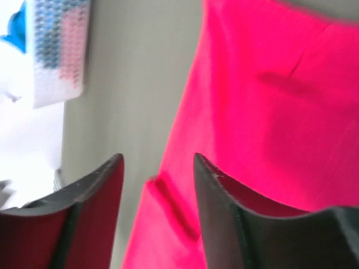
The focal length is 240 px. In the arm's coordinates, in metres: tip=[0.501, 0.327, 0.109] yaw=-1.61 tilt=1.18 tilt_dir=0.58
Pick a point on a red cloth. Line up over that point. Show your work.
Red cloth: at (261, 99)
Going straight down, the gripper lands at: (229, 149)
Offset right in the picture ~ 0.029 m
Offset up in the picture ~ 0.038 m
Picture right, in the arm's axes = (cos(yaw), sin(yaw)) = (cos(-1.61), sin(-1.61)) = (-0.039, -0.999)
Picture up, in the arm's axes = (-sin(yaw), cos(yaw)) = (0.999, -0.039)
Move = offset right * picture right + offset up * picture up = 0.029 * (-0.039, -0.999) + 0.038 * (0.999, -0.039) = (0.037, -0.030) m
Goal = tip + move = (0.501, 0.327) + (0.037, -0.030) = (0.538, 0.297) m
Distance to move = sqrt(0.037**2 + (-0.030)**2) = 0.048 m
Already lined up (within 0.02 m)? 0.048 >= 0.02, so no
